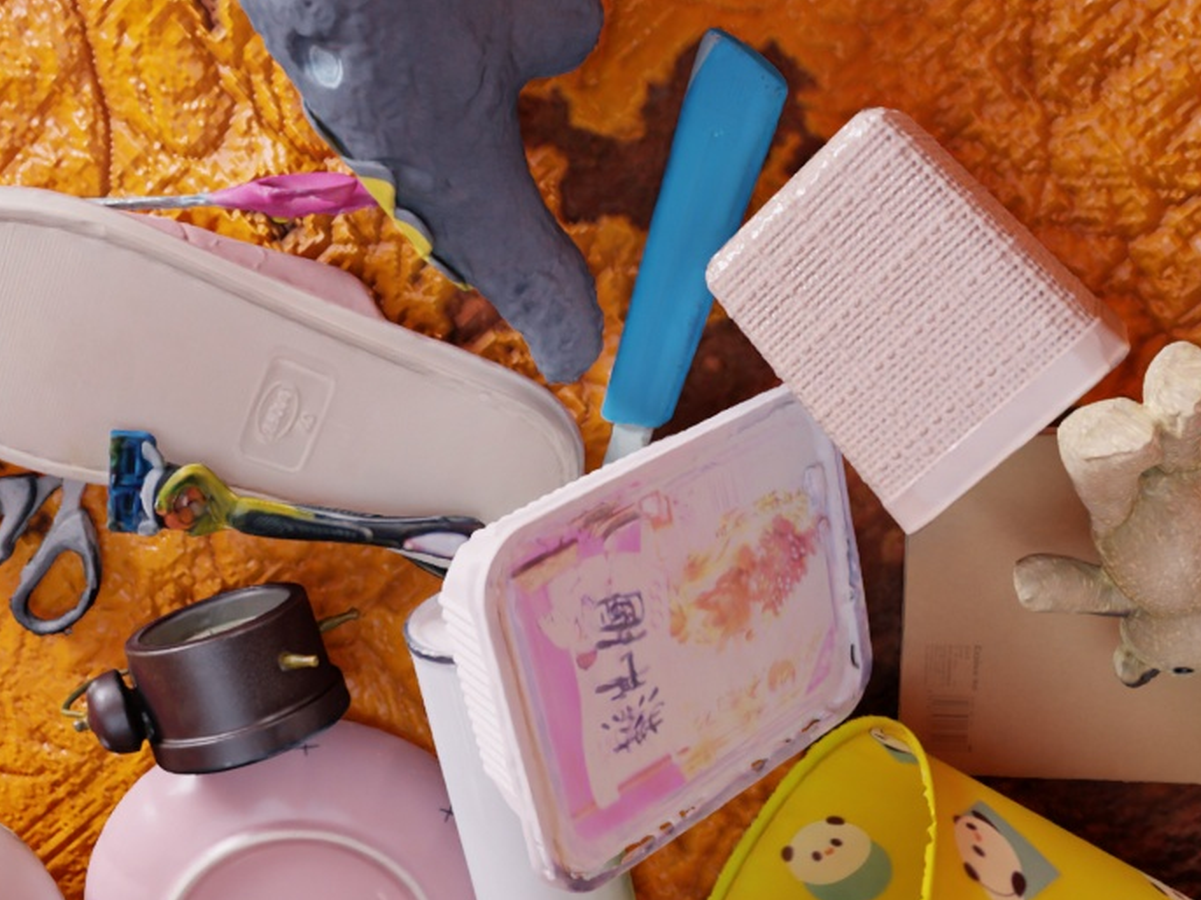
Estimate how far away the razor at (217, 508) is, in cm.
59.5
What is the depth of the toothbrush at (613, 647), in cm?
65.4
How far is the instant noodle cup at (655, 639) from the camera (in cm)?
57.8
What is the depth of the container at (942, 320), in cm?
53.5
